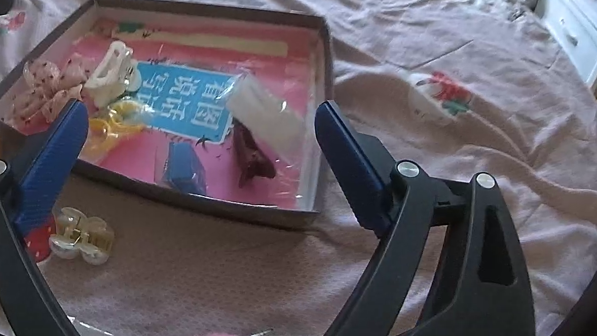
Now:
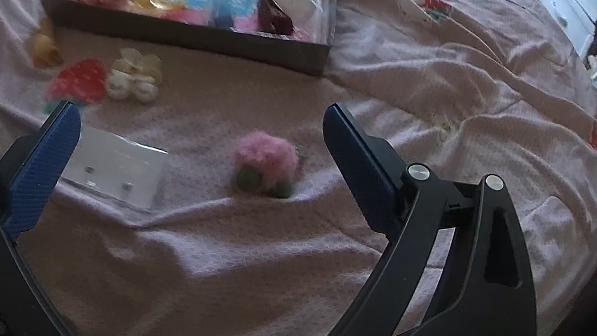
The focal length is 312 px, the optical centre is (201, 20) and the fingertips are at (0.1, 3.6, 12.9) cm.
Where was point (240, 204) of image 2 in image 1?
out of view
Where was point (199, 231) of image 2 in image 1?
out of view
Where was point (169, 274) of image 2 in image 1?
out of view
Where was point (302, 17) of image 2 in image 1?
[288, 145]
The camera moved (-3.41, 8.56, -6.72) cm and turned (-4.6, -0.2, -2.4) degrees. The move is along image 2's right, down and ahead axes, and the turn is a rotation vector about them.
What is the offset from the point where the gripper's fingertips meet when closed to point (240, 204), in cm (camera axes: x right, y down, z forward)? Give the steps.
Match in image 1: out of view, so can't triangulate
Depth by eye ≈ 15.1 cm
Right of the camera ≈ 2.2 cm
Down from the camera ≈ 10.2 cm
From the fingertips = (right, down, depth) - fingertips = (2.2, 10.2, 15.1) - (0.1, 3.6, 12.9) = (2.1, 6.6, 2.2) cm
Between the fingers? no
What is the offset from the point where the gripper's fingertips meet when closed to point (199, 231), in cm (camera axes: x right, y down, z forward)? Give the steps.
Match in image 1: out of view, so can't triangulate
Depth by eye ≈ 14.3 cm
Right of the camera ≈ -0.1 cm
Down from the camera ≈ 11.6 cm
From the fingertips = (right, down, depth) - fingertips = (-0.1, 11.6, 14.3) - (0.1, 3.6, 12.9) = (-0.2, 8.0, 1.4) cm
Between the fingers? no
